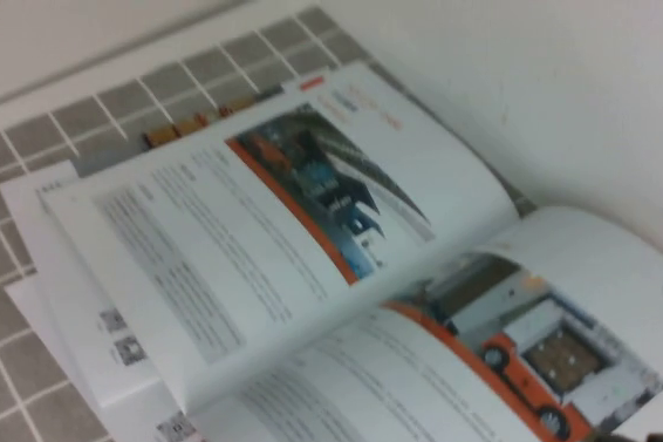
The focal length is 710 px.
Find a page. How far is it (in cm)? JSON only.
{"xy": [227, 239], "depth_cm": 49.5}
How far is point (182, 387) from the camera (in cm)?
44.4
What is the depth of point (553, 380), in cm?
41.0
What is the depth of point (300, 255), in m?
0.491
